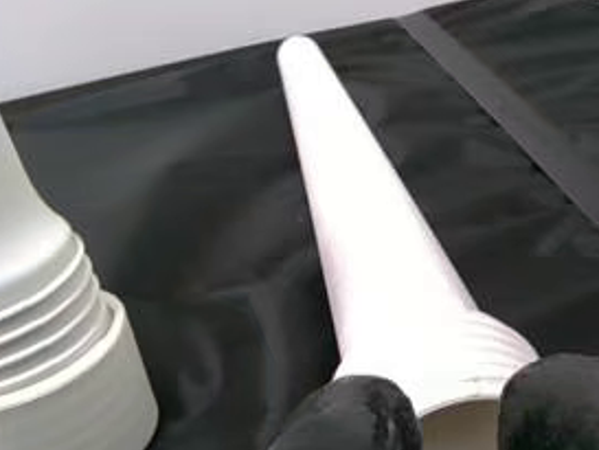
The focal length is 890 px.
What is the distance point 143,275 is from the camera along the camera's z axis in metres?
0.311

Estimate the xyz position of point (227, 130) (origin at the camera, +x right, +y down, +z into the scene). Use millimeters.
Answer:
(-34, -46, 442)

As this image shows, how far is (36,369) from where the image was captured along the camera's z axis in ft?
0.705

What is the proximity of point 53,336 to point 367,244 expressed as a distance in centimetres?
8.5

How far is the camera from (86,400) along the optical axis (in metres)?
0.220

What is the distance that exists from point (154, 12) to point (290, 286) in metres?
0.331

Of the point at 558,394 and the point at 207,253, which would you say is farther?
the point at 207,253

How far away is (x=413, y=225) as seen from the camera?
0.822 ft

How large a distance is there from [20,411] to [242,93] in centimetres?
30.8

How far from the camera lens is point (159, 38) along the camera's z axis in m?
0.574

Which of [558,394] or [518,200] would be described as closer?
[558,394]

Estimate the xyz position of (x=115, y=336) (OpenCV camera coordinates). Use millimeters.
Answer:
(-46, 28, 228)

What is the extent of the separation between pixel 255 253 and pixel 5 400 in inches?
4.52

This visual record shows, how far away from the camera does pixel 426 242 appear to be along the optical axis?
0.785ft

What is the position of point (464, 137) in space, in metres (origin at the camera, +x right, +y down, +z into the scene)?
(0.067, -0.036, 0.360)

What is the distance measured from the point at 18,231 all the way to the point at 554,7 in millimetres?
378

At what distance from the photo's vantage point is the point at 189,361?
0.260 metres

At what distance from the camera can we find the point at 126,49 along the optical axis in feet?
1.887

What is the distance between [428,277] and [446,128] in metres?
0.170

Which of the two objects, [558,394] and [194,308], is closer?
[558,394]

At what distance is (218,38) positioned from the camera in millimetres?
575
